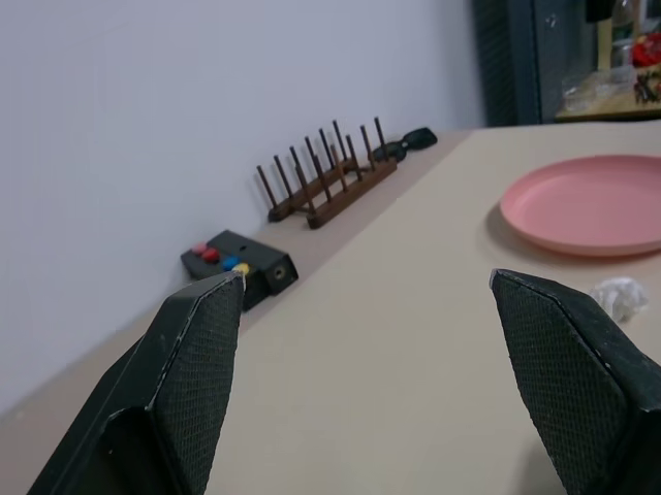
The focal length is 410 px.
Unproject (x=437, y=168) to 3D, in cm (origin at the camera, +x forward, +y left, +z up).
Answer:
(69.2, -17.9, 13.5)

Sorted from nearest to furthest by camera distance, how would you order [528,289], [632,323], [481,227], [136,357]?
[136,357] < [528,289] < [632,323] < [481,227]

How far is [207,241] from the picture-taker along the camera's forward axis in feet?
2.10

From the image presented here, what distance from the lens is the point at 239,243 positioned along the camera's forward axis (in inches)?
22.91

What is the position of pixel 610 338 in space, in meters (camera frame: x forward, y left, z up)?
(0.067, -0.046, -0.015)

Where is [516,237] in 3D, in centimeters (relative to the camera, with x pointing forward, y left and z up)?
(44.7, -20.3, 1.1)

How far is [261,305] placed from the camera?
0.50 metres

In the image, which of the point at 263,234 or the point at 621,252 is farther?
the point at 263,234

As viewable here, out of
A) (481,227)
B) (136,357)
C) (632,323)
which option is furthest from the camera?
(481,227)

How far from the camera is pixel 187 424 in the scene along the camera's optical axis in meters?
0.07

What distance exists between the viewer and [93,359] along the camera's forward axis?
1.691 feet

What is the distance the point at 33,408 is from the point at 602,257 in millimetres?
629

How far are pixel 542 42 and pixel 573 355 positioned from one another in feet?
4.05

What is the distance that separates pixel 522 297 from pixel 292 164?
2.217 feet

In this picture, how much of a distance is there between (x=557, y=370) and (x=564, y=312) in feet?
0.04

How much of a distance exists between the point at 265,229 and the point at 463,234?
0.34m

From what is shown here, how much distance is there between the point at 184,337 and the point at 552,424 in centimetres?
7.0

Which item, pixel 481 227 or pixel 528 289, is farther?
pixel 481 227

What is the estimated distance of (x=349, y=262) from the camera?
1.695 feet

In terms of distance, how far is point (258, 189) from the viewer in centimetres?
69.6

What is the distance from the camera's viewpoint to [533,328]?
0.08 m

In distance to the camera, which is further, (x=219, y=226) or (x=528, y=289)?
(x=219, y=226)

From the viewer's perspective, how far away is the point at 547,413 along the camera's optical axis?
7.8 cm
